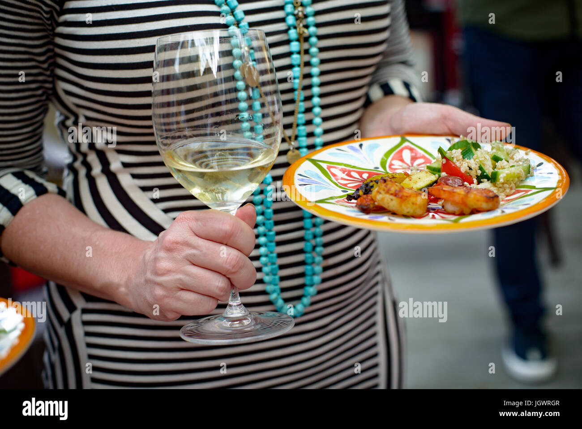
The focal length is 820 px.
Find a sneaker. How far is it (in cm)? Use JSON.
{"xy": [529, 358], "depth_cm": 159.8}
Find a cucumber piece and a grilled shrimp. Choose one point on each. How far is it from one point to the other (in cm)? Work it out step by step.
Cucumber piece: at (511, 173), depth ≈ 69.4 cm
Grilled shrimp: at (465, 198), depth ≈ 65.4 cm
Difference in the image plane ≈ 5.2 cm
Depth difference = 69.4 − 65.4 = 4.0 cm
Distance = √(difference in the image plane² + depth difference²) = √(5.2² + 4.0²) = 6.6 cm
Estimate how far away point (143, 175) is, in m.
0.775
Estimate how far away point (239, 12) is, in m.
0.733
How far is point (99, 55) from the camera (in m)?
0.722
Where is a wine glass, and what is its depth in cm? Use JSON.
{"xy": [219, 141], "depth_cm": 61.8}
